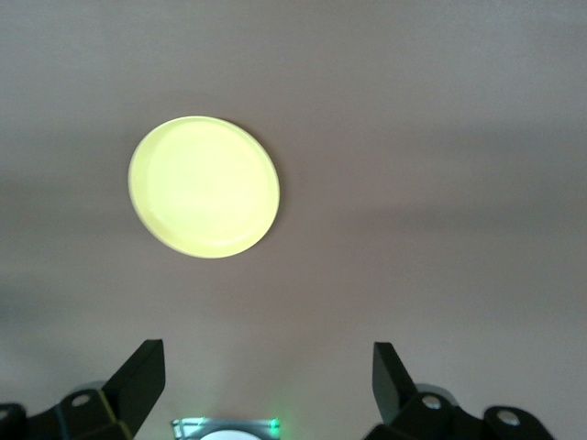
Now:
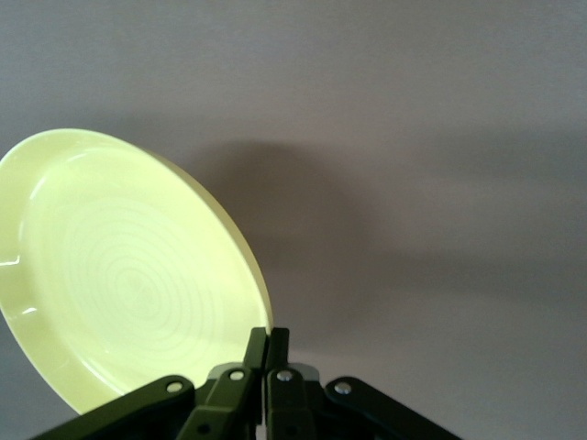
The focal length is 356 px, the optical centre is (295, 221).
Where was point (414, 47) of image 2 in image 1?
[299, 33]
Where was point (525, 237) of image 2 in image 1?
[377, 146]
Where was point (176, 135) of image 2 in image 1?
[154, 96]
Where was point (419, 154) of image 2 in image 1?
[310, 98]
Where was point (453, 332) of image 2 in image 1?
[347, 214]
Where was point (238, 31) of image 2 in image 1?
[192, 26]
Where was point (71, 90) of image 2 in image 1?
[76, 68]
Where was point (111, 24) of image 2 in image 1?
[104, 22]
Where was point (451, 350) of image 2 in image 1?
[347, 227]
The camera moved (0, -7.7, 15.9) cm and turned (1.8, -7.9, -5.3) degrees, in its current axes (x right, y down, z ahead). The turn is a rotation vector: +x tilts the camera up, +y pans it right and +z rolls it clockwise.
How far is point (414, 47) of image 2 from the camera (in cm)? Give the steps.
In image 1: (299, 33)
Lens distortion: small
Without the rotation = (299, 33) rotated by (-1.8, 7.9, 5.3) degrees = (365, 48)
Shift in x = 365 - 414 = -49 px
Pixels from centre = 365 - 295 = 70 px
Depth = (focal length × move right - pixels from centre × move ahead) / shift = (356 × 0 - 70 × 15.9) / (-49) = (0 - 1113) / (-49) = -1113 / (-49) = 22.7 cm
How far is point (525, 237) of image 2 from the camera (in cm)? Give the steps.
In image 1: (377, 146)
Lens distortion: small
Without the rotation = (377, 146) rotated by (-1.8, 7.9, 5.3) degrees = (436, 165)
Shift in x = 436 - 525 = -89 px
Pixels from centre = 436 - 295 = 141 px
Depth = (focal length × move right - pixels from centre × move ahead) / shift = (356 × 0 - 141 × 15.9) / (-89) = (0 - 2241.9) / (-89) = -2241.9 / (-89) = 25.2 cm
